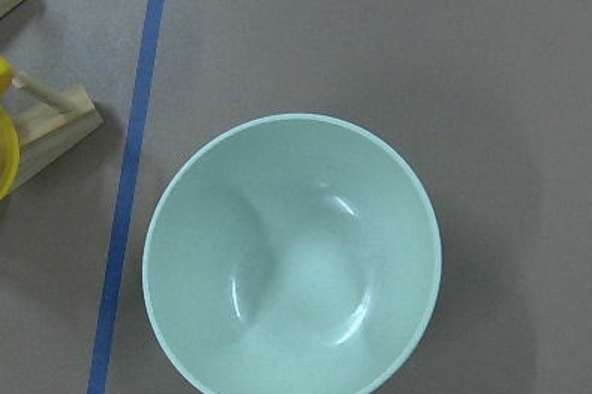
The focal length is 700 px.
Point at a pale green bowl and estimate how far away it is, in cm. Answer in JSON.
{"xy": [294, 253], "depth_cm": 35.8}
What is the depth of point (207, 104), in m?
0.388
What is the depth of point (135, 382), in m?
0.370
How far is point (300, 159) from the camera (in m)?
0.335
